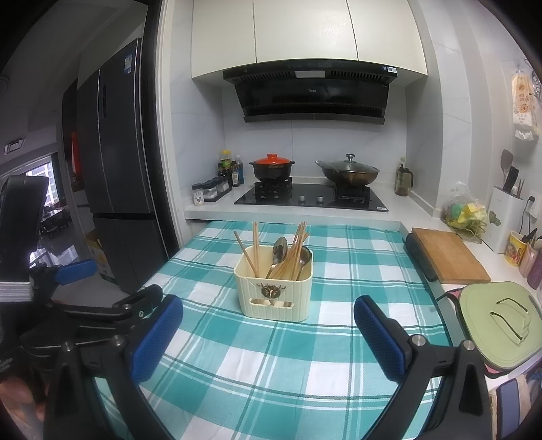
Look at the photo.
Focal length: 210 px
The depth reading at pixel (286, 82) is 911 mm.
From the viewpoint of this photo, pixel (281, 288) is 395 mm away.
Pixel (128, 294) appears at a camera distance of 1521 mm.
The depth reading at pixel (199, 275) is 609 mm.
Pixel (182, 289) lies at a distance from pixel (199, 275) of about 76 mm.
